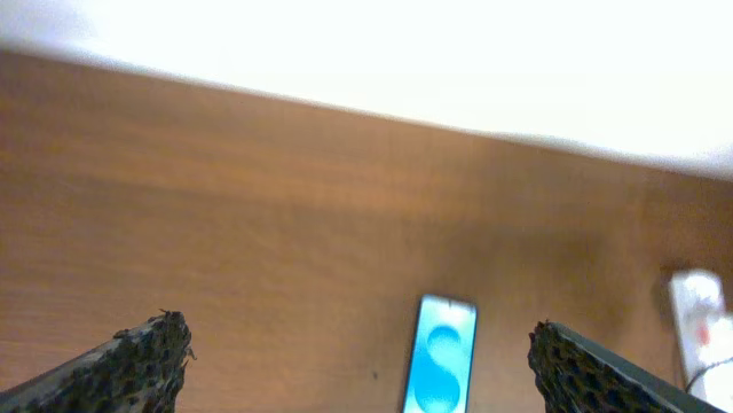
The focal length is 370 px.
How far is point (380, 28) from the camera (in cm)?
38.4
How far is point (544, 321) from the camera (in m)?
0.486
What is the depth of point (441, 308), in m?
0.449
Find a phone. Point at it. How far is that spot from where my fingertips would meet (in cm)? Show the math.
Where the fingertips would meet: at (363, 339), depth ~ 9.5 cm
Phone: at (436, 394), depth ~ 42.1 cm
Ahead = object depth - fingertip depth = 42.1 - 9.5 = 32.6 cm
Right of the fingertips ~ 8.0 cm
Down from the fingertips ~ 17.9 cm
Straight-line distance = sqrt(ahead**2 + right**2 + down**2) = sqrt(32.6**2 + 8.0**2 + 17.9**2) = 38.0 cm
